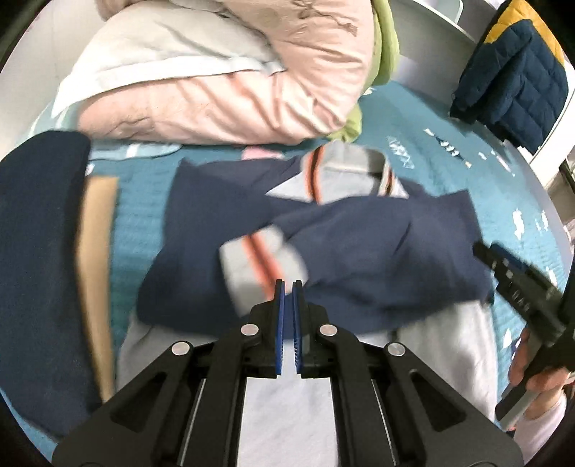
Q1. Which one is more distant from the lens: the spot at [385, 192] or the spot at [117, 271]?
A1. spot at [385, 192]

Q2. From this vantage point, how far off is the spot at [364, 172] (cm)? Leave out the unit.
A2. 30

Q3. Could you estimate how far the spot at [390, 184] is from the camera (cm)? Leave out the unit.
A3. 28

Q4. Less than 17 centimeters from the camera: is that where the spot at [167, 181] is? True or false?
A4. false

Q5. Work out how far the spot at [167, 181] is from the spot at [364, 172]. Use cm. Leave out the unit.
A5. 27

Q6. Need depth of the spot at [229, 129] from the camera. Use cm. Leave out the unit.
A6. 26

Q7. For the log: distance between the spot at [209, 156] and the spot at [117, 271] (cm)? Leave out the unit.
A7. 19

